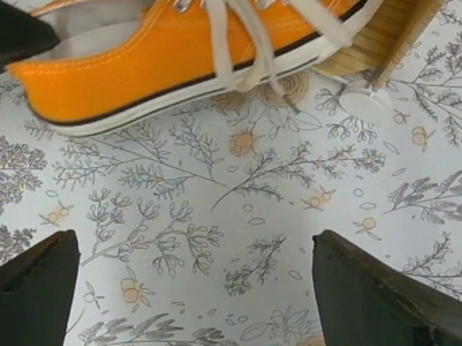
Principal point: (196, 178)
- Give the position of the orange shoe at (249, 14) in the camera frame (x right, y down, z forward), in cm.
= (2.9, -9.0, 28.8)
